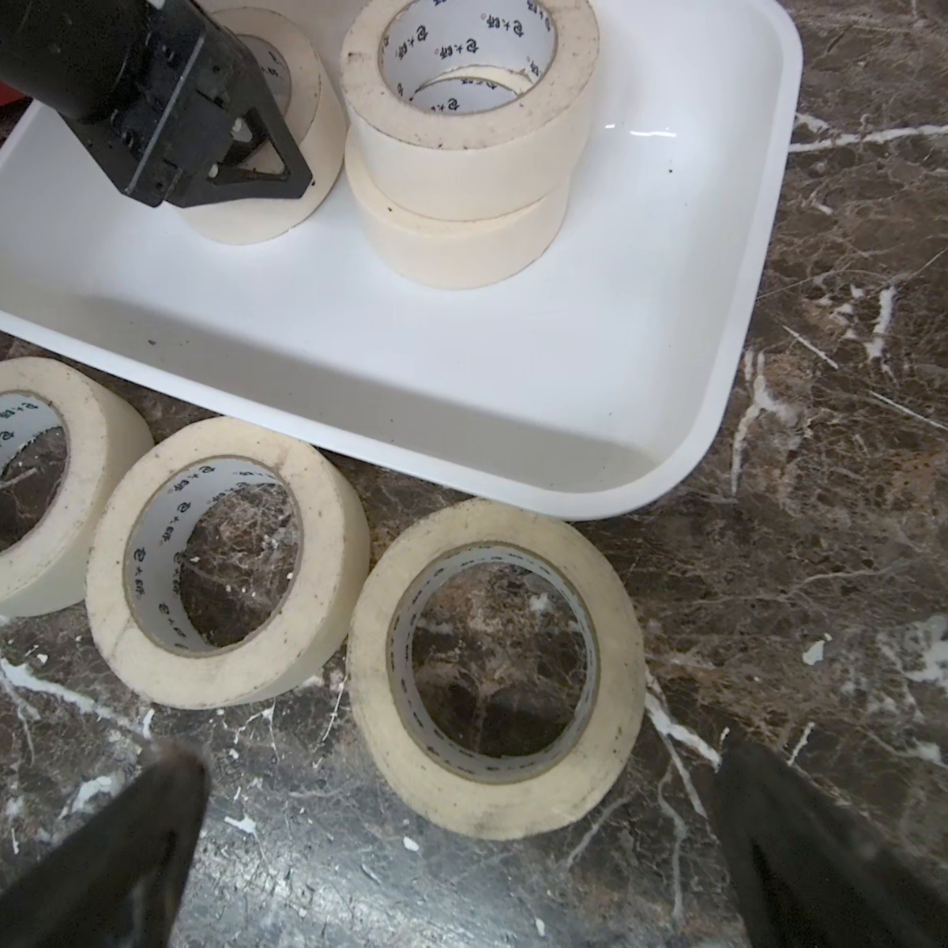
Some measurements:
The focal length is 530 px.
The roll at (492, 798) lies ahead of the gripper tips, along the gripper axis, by 5.6 centimetres.
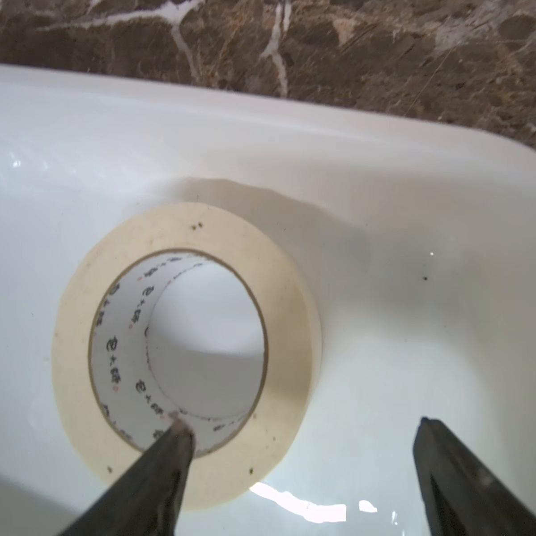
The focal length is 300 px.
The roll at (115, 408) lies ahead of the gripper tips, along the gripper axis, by 2.8 centimetres.
